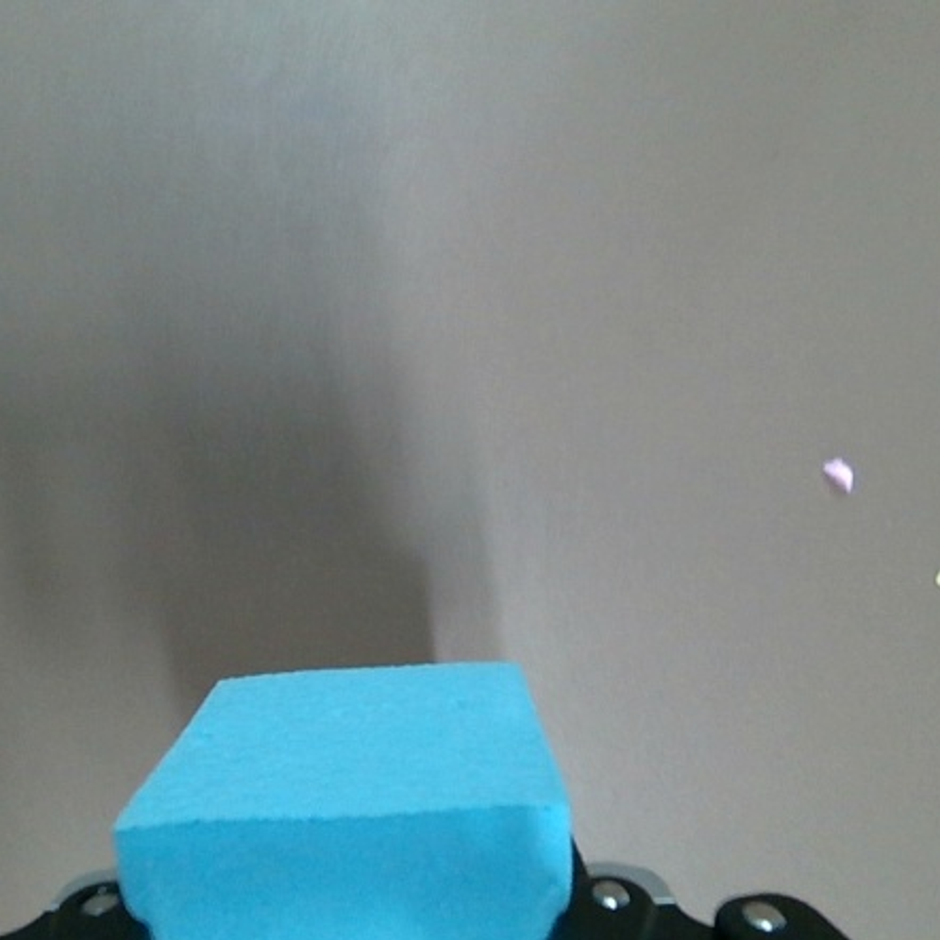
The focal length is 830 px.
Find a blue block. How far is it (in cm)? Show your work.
Pixel: (347, 841)
Endpoints: (115, 842), (568, 842)
Span in the image = 568 - 115 = 453 px
Physical span: about 5.8 cm
Distance from the camera = focal length * physical span / span in the image = 830 * 5.8 / 453 = 10.6 cm
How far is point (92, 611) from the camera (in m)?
0.221
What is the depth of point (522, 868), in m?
0.106
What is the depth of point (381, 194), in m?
0.237
